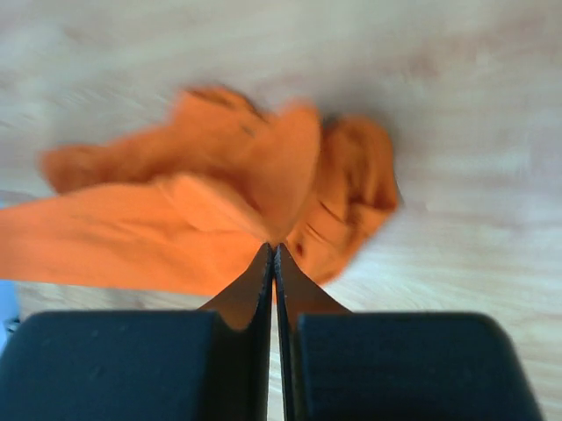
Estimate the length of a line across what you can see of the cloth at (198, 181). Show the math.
Physical size ≈ 20.8 cm
Edge pixels: (198, 91), (198, 293)
Size in the image = 293 − 91 = 202 px
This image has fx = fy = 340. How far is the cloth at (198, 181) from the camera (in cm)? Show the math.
Distance from the camera = focal length × physical size ÷ size in the image = 340 × 20.8 ÷ 202 = 35.0 cm
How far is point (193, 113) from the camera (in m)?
0.33
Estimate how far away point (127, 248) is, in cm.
36.3
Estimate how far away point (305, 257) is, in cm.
27.3
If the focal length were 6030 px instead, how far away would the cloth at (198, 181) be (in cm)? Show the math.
Distance from the camera = focal length × physical size ÷ size in the image = 6030 × 20.8 ÷ 202 = 620.9 cm
